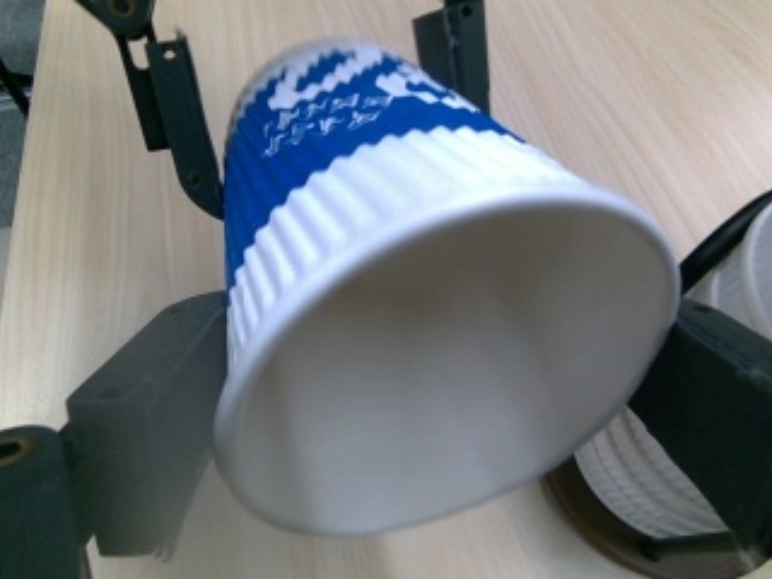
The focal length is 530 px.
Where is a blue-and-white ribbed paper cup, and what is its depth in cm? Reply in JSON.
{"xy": [413, 343], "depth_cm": 11.7}
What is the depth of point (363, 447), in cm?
9.8
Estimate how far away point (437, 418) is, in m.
0.107
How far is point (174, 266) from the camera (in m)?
0.277
